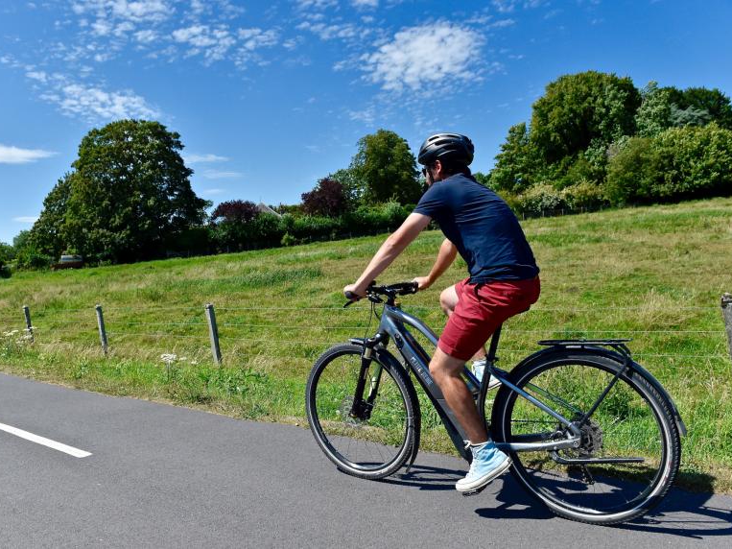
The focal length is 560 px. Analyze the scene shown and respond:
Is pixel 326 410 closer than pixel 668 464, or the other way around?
pixel 668 464

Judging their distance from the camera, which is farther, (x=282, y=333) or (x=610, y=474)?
(x=282, y=333)

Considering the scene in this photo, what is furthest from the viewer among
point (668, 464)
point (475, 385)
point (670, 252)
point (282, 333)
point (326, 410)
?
point (670, 252)

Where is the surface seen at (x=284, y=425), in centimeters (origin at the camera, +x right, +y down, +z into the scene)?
(-72, 134, 497)

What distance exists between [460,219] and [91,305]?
2611 centimetres

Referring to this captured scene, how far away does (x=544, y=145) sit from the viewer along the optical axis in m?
67.9

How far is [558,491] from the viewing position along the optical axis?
10.7ft

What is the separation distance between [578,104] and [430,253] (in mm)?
45619

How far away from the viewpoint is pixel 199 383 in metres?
6.91

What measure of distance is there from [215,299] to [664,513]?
22.7m

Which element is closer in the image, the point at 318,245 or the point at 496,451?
the point at 496,451

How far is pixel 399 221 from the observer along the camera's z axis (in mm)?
62743

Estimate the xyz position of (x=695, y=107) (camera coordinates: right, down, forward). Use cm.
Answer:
(3877, -1973, 6710)

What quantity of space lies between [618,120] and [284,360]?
62.1m

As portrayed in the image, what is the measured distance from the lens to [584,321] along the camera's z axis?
13.8 metres

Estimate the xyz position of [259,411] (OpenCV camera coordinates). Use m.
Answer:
(-1.02, 1.31, 5.36)

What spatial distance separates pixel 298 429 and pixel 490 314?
2.45 meters

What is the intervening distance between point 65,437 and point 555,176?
216ft

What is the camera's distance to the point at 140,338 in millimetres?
17054

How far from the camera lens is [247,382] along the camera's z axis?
718 centimetres

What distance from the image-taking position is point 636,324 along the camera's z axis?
1285cm

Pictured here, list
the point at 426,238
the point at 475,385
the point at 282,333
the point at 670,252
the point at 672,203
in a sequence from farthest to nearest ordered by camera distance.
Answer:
the point at 672,203 > the point at 426,238 > the point at 670,252 > the point at 282,333 > the point at 475,385

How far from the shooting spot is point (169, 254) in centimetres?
5379
